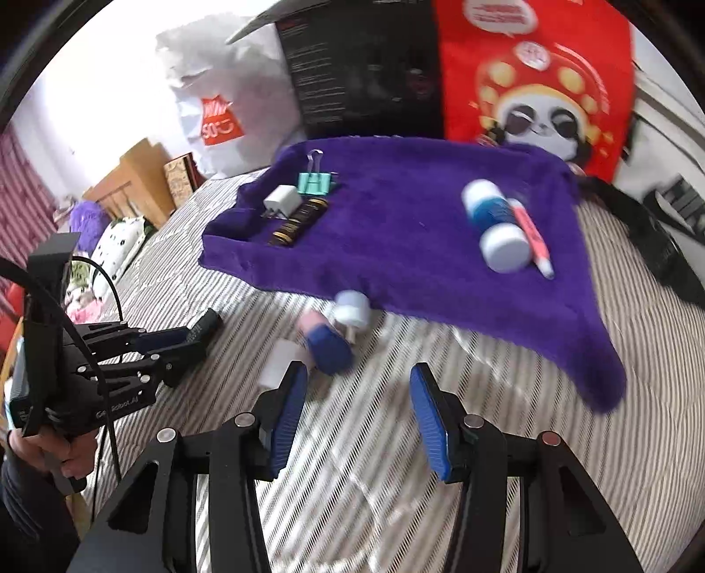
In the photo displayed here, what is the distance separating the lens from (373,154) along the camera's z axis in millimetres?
295

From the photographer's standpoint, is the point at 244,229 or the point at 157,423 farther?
the point at 244,229

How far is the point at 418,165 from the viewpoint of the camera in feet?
0.92

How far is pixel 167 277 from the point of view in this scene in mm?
279

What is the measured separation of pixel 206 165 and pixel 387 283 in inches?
16.98

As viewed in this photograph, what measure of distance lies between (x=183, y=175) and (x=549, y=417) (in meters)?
0.93

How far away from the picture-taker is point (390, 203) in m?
0.25

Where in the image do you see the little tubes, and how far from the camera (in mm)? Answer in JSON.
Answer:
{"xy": [326, 344], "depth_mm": 148}

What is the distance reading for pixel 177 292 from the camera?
25.5 cm

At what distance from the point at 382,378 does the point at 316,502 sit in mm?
87

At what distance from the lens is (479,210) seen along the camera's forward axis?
18.6 cm

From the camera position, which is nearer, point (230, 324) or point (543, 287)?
point (543, 287)

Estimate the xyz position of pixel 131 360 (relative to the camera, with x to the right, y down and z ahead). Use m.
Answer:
(-0.245, 0.065, 0.211)

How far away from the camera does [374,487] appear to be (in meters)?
0.12

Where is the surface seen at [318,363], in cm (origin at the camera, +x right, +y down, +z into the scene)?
(-2.2, 3.6, 15.1)

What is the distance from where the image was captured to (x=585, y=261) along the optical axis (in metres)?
0.14

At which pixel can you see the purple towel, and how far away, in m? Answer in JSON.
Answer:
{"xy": [418, 238], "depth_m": 0.218}

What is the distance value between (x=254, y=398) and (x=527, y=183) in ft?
1.04

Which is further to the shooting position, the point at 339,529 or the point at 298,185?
the point at 298,185
